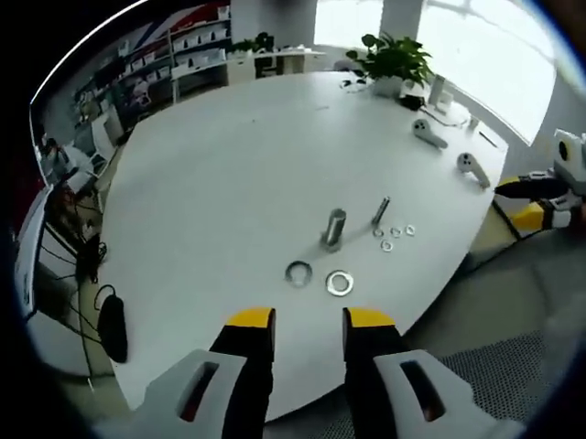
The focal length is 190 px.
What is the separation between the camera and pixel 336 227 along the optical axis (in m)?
0.23

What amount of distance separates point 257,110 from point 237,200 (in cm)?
40.3

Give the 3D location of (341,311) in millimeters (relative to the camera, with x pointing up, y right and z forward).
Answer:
(-109, 44, 221)

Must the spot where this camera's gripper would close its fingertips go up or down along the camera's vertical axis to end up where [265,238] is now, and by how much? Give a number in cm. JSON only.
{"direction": "up", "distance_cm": 2.9}

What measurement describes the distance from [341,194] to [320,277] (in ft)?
0.51

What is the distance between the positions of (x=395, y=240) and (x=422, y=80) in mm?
933

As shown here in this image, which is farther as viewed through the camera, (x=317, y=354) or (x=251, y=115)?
(x=251, y=115)

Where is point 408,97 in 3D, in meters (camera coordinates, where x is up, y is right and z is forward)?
(0.583, 0.477, 0.666)

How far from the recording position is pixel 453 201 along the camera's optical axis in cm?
34.5

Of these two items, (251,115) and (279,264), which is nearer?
(279,264)

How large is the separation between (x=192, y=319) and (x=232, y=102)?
28.49 inches

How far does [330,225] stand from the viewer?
234 mm

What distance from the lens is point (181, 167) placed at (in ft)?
1.21

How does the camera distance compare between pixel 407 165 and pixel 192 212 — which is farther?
pixel 407 165

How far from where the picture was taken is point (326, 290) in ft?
0.78

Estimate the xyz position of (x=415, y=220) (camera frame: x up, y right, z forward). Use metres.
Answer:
(0.004, 0.194, 0.307)

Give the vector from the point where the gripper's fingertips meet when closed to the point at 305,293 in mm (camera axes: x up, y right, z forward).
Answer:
(-37, 2, 109)

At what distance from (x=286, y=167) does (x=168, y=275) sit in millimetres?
286

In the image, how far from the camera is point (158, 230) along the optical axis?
273mm

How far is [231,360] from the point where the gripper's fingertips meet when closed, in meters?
0.07

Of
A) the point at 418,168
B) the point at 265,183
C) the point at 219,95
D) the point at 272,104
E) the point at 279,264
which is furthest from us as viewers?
the point at 219,95

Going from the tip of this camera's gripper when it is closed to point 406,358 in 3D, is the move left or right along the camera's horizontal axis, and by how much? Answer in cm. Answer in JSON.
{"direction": "right", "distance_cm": 4.1}

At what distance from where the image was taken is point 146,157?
0.41 metres

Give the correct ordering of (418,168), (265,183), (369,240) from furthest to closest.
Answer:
1. (418,168)
2. (265,183)
3. (369,240)

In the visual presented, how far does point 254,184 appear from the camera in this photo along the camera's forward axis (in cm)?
34.0

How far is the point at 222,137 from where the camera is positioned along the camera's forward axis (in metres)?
0.44

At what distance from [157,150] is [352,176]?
55.5 cm
